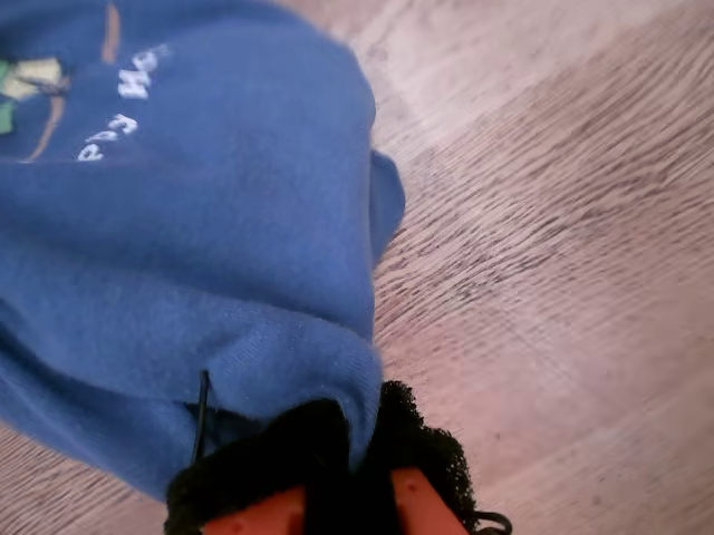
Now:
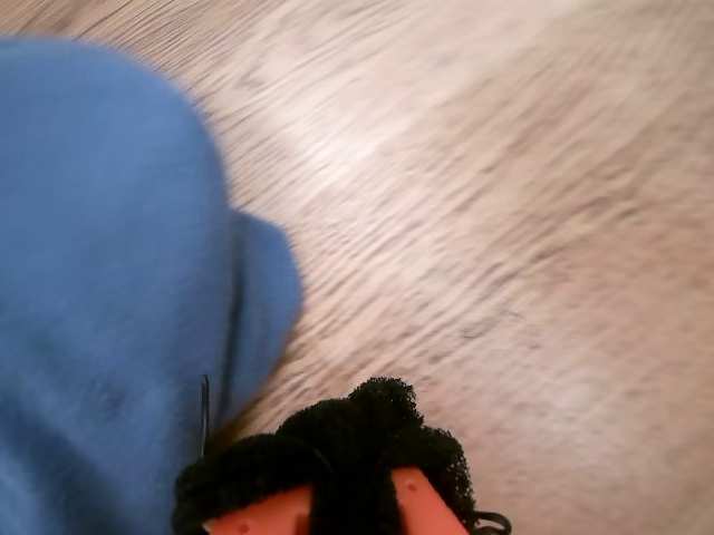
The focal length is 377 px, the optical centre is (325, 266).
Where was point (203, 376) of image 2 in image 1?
moved
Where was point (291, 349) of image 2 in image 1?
[396, 261]
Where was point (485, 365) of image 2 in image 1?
[534, 287]
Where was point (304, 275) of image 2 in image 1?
[410, 210]
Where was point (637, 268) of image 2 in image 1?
[655, 231]
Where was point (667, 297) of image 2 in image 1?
[672, 254]
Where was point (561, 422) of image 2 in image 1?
[580, 330]
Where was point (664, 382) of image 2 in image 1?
[657, 312]
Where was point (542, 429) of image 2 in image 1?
[566, 333]
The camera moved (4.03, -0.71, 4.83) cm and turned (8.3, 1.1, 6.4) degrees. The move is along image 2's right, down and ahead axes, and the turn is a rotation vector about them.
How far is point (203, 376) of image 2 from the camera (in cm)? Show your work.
Match in image 1: it moved, so can't triangulate
Depth by eye ≈ 11.9 cm
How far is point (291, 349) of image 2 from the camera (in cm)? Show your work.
Match in image 1: (396, 261)
Lens distortion: small
With the camera's turn undone = (396, 261) rotated by (-8.3, -1.1, -6.4) degrees = (391, 308)
Shift in x = 391 - 291 = 100 px
Pixels from centre = 391 - 325 = 66 px
Depth = (focal length * move right - pixels from centre * move ahead) / shift = (377 * 4.03 - 66 * 4.83) / 100 = (1519.31 - 318.78) / 100 = 1200.53 / 100 = 12.0 cm
